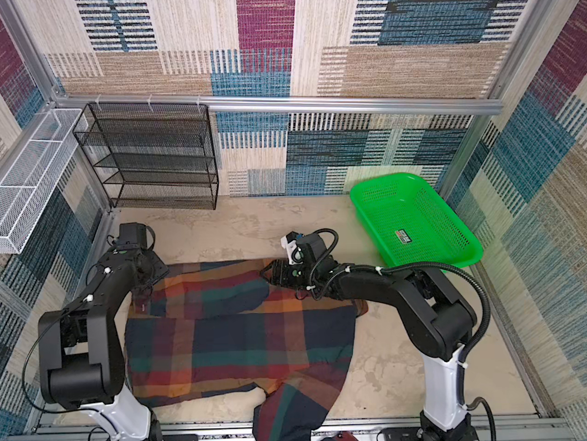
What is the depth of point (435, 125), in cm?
106.9
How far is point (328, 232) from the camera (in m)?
0.886
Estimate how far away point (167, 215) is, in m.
1.191
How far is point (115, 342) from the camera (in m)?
0.495
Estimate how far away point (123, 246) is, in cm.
74.8
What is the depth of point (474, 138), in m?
1.065
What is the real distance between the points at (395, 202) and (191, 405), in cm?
89.6
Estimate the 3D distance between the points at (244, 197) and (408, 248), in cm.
58.0
